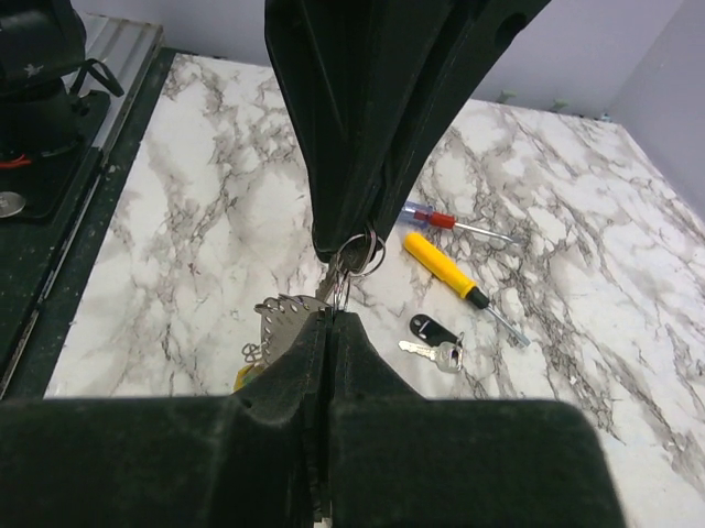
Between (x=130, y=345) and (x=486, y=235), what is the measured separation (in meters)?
0.349

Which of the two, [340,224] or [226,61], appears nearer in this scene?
[340,224]

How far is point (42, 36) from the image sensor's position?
31.8 cm

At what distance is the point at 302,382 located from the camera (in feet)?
0.279

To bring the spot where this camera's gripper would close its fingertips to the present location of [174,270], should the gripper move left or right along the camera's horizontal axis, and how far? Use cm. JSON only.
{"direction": "left", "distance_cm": 14.4}

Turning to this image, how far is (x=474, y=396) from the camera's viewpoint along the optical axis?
339mm

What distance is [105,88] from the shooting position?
47.9 centimetres

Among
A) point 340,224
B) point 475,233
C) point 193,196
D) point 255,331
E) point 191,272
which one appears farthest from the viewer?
point 475,233

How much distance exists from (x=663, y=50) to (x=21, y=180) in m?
0.865

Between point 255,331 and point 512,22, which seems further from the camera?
point 255,331

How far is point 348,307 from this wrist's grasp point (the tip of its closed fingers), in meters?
0.219

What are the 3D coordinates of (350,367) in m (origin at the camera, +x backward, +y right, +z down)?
(-0.092, -0.001, 0.022)

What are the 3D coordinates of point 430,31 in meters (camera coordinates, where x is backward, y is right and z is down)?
(-0.099, 0.017, -0.055)

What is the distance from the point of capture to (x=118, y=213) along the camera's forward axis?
0.381 m

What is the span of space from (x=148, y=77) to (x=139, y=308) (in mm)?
351

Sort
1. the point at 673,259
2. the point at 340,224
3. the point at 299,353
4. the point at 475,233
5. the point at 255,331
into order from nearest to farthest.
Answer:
1. the point at 299,353
2. the point at 340,224
3. the point at 255,331
4. the point at 475,233
5. the point at 673,259

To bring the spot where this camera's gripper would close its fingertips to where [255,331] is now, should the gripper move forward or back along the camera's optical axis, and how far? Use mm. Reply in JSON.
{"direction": "forward", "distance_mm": 185}

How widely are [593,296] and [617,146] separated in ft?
1.158

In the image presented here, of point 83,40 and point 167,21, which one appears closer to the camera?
point 83,40

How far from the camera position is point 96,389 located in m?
0.284

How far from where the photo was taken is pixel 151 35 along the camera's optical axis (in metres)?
0.586

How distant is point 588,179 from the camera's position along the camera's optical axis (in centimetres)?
58.3

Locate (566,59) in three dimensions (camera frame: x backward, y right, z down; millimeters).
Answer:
(-690, 341, -335)

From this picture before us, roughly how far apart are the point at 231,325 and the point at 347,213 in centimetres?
23.2

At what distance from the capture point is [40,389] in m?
0.280

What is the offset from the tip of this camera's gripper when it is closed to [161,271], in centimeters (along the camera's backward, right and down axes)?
(-20.3, -15.4, -1.6)

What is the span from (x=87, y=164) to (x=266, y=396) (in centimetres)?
42.7
